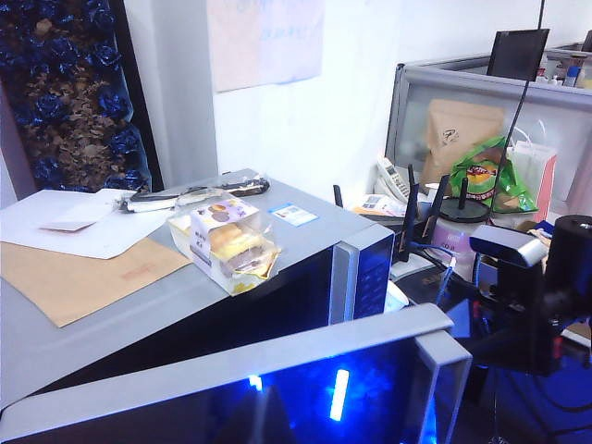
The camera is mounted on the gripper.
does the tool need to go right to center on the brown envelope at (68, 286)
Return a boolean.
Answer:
false
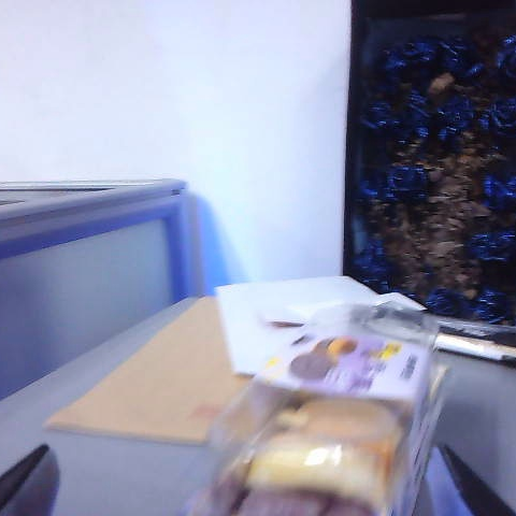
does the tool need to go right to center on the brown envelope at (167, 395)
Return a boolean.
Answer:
false
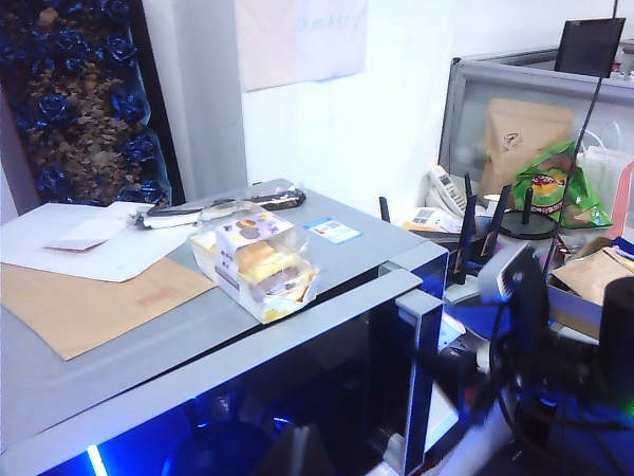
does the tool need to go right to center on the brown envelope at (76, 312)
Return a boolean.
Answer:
false
